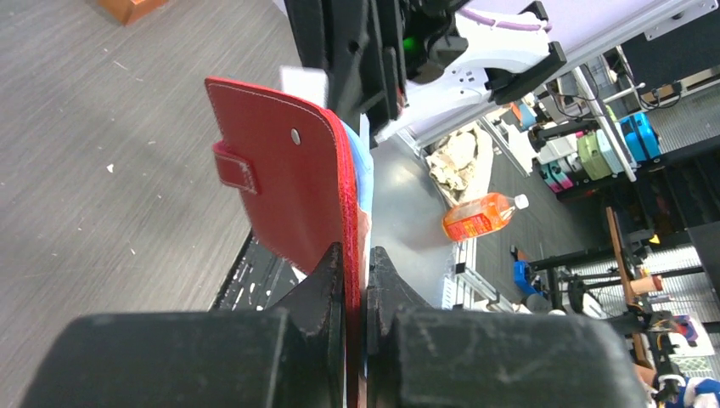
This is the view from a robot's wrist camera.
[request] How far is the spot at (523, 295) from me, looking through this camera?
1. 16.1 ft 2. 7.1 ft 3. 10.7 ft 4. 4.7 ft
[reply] 3.
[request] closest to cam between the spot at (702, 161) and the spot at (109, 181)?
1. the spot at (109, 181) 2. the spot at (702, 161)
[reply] 1.
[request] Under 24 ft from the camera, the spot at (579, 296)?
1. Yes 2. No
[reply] 1.
